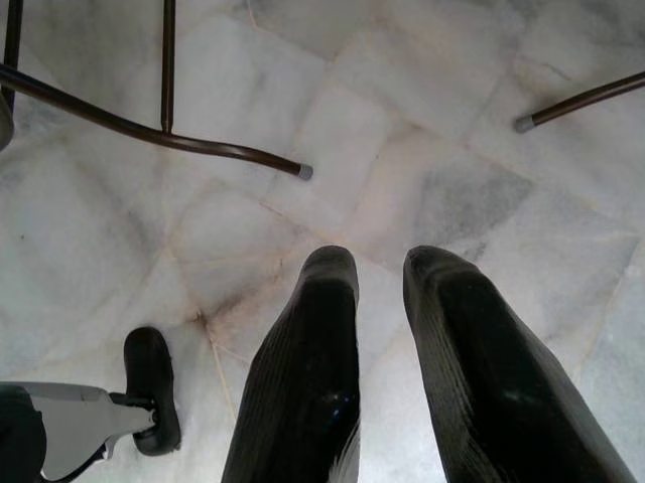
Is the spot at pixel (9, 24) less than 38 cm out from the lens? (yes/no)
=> No.
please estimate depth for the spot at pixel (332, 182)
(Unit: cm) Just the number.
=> 70.9
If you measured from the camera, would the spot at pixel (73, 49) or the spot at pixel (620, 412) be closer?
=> spot at pixel (620, 412)
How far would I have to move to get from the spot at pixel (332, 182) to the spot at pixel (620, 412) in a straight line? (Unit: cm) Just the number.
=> 56.5
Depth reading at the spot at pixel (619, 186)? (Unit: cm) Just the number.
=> 67.8
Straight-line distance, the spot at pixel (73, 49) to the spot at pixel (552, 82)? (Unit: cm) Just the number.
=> 94.3
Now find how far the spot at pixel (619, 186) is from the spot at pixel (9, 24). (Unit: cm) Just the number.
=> 106.1
